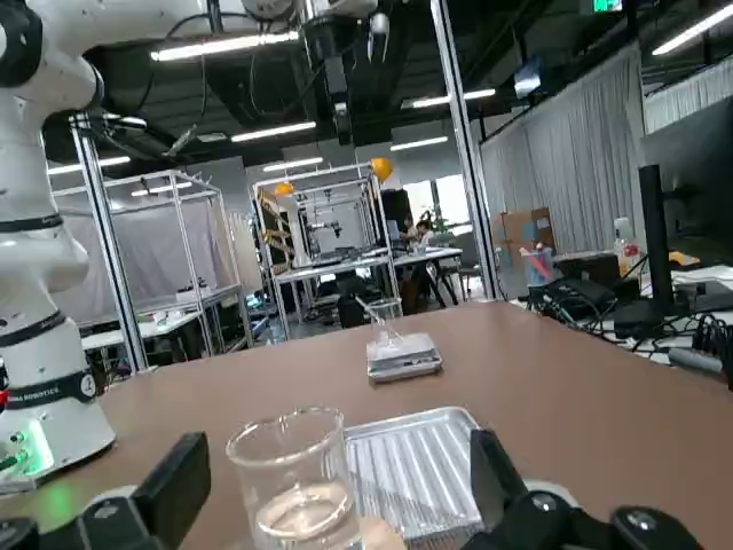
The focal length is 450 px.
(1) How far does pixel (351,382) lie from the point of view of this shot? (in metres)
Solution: 0.892
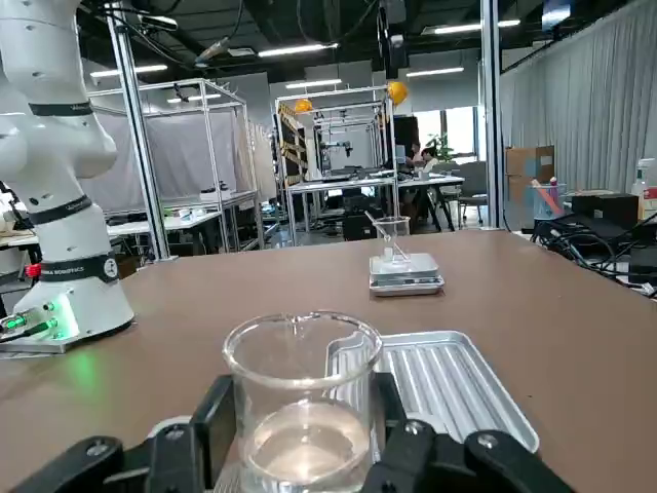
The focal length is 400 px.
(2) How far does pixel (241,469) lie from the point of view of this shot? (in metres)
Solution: 0.153
